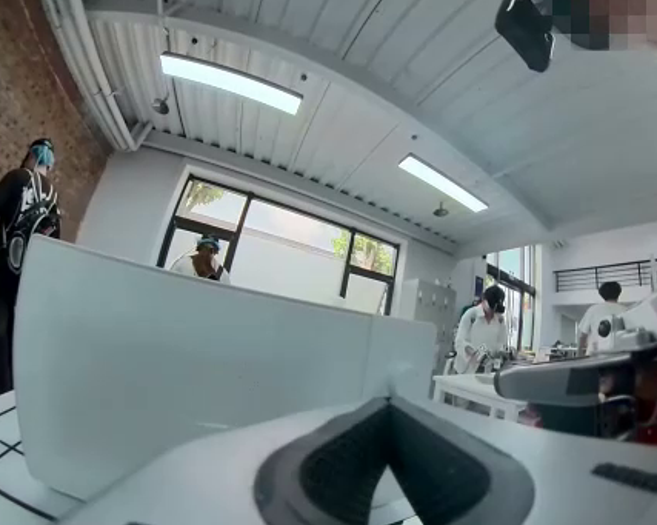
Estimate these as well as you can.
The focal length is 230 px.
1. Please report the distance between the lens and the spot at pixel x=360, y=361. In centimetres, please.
The z-distance from the camera to the spot at pixel x=360, y=361 is 22 centimeters.
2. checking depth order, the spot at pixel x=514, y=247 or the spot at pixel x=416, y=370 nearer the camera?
Comparing how far the spot at pixel x=514, y=247 and the spot at pixel x=416, y=370 are from the camera, the nearer is the spot at pixel x=416, y=370.
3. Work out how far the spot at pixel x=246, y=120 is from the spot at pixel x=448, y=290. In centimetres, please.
The spot at pixel x=246, y=120 and the spot at pixel x=448, y=290 sit about 367 centimeters from each other.
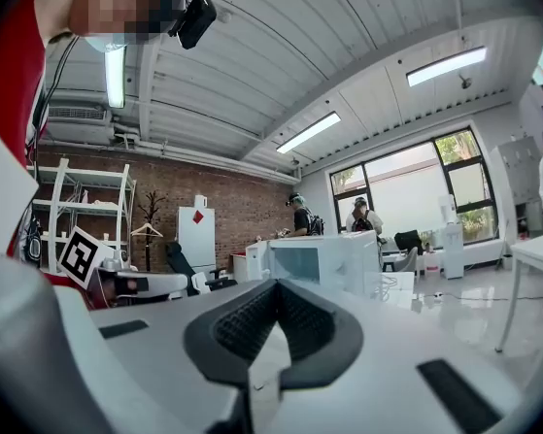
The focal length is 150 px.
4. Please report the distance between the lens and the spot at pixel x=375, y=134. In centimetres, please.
The z-distance from the camera to the spot at pixel x=375, y=134 is 235 centimeters.
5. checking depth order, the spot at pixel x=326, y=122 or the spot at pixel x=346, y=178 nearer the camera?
Comparing how far the spot at pixel x=326, y=122 and the spot at pixel x=346, y=178 are from the camera, the nearer is the spot at pixel x=326, y=122.
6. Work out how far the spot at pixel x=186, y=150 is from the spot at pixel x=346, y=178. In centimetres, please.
The spot at pixel x=186, y=150 and the spot at pixel x=346, y=178 sit about 347 centimeters from each other.
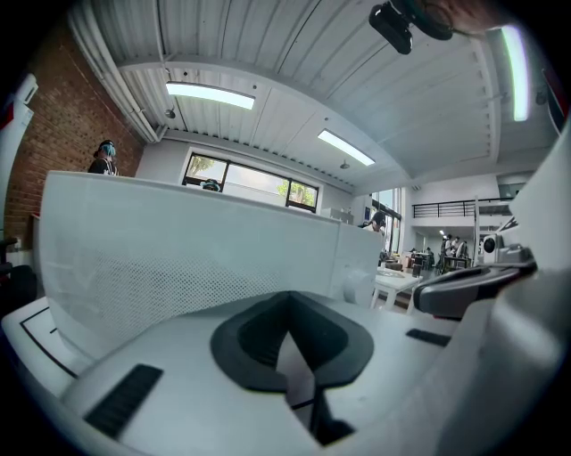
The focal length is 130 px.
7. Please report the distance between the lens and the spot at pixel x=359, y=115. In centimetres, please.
The z-distance from the camera to the spot at pixel x=359, y=115 is 146 centimeters.
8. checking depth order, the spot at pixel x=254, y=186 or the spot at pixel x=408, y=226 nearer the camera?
Comparing how far the spot at pixel x=254, y=186 and the spot at pixel x=408, y=226 are from the camera, the nearer is the spot at pixel x=254, y=186.
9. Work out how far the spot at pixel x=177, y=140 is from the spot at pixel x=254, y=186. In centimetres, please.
The spot at pixel x=177, y=140 and the spot at pixel x=254, y=186 sit about 208 centimeters from each other.
